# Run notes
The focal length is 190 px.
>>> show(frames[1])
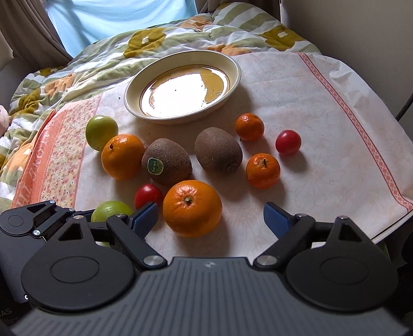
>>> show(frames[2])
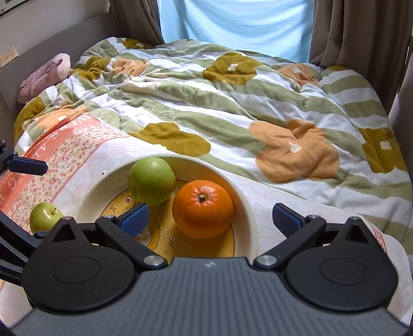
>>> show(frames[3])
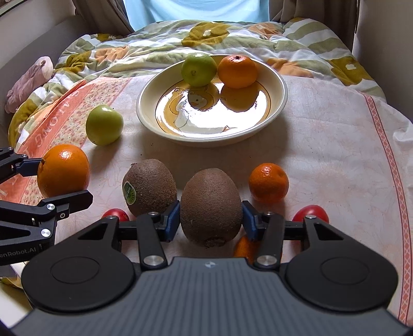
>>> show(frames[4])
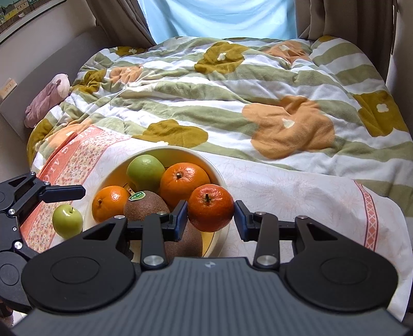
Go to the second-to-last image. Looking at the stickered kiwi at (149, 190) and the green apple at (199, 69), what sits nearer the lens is the stickered kiwi.
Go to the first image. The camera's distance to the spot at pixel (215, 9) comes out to 40.1 in.
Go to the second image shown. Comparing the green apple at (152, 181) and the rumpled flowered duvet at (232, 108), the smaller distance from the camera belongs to the green apple.
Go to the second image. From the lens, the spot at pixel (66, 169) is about 10.6 in away.
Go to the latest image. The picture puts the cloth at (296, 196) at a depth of 8.4 in.
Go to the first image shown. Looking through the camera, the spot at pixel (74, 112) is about 14.3 in away.
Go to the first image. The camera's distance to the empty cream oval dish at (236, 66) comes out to 11.5 in.
